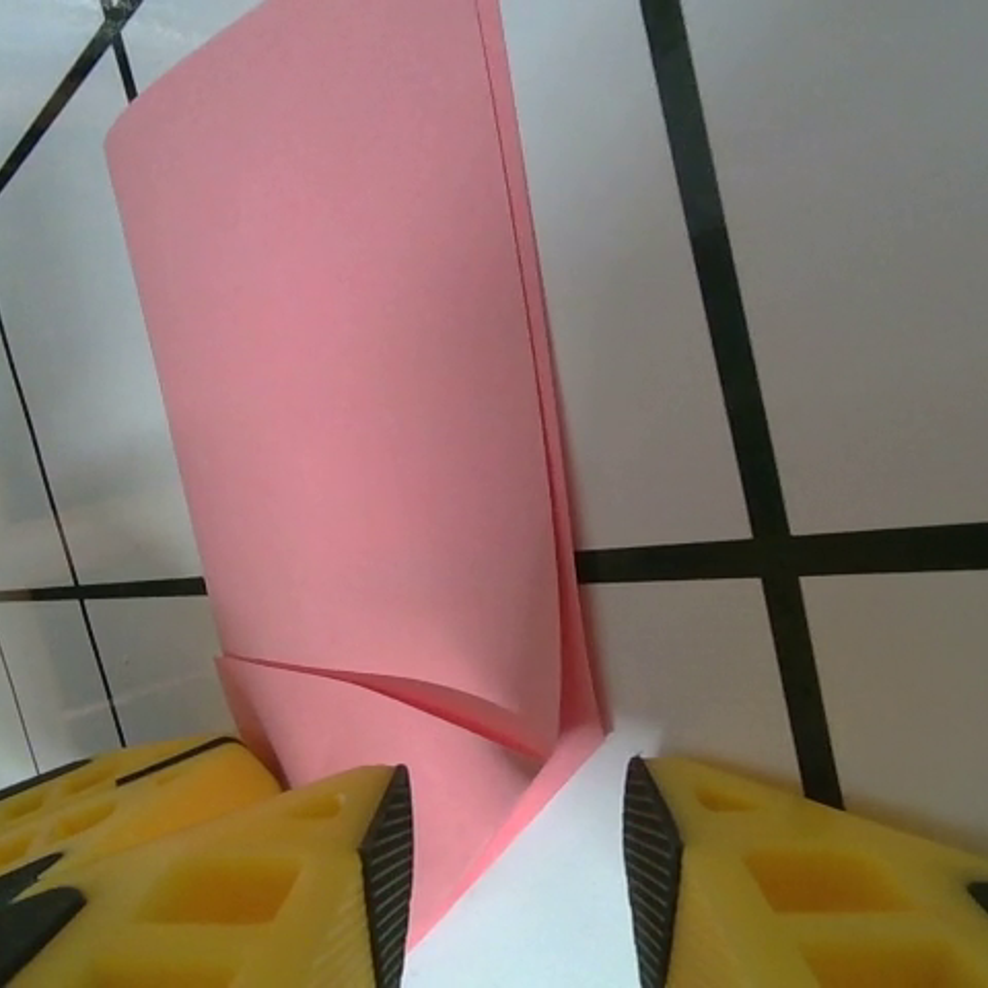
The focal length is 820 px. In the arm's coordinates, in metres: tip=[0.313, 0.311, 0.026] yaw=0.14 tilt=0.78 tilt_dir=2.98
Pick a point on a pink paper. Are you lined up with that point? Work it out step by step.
Pink paper: pixel (322, 180)
Going straight down, the gripper lands at: (585, 759)
Error right in the picture: about -0.042 m
Error up in the picture: about 0.072 m
Picture right, in the arm's axes = (cos(yaw), sin(yaw)) = (cos(0.14), sin(0.14)) = (0.990, 0.140)
Picture up, in the arm's axes = (-sin(yaw), cos(yaw)) = (-0.140, 0.990)
Move = error right * picture right + error up * picture up = -0.042 * (0.990, 0.140) + 0.072 * (-0.140, 0.990) = (-0.052, 0.065) m
Goal = tip + move = (0.313, 0.311) + (-0.052, 0.065) = (0.261, 0.376) m
Distance to move = sqrt((-0.052)^2 + 0.065^2) = 0.083 m
Lined up (within 0.02 m)? 0.083 >= 0.02, so no
